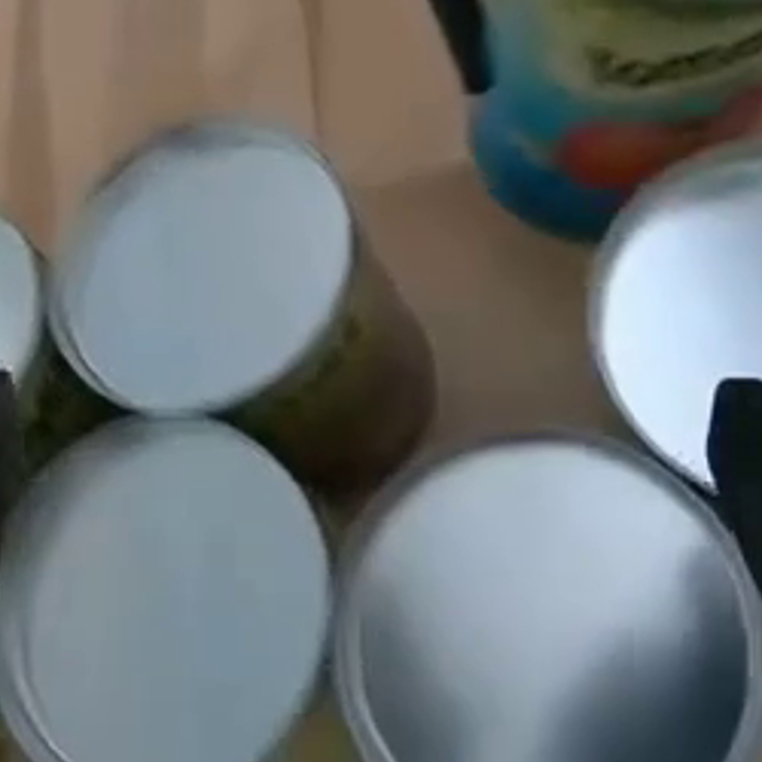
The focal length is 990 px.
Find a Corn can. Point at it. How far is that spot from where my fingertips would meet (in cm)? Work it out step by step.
Where the fingertips would meet: at (391, 431), depth ≈ 11.0 cm
Corn can: at (227, 312), depth ≈ 19.9 cm
Forward = object depth − fingertip depth = 19.9 − 11.0 = 8.9 cm
Right of the fingertips ≈ -2.5 cm
Down from the fingertips ≈ -0.8 cm
Total distance = √(forward² + right² + down²) = √(8.9² + (-2.5)² + (-0.8)²) = 9.3 cm
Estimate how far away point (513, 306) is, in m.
0.298
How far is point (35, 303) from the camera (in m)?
0.210
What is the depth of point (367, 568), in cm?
16.9
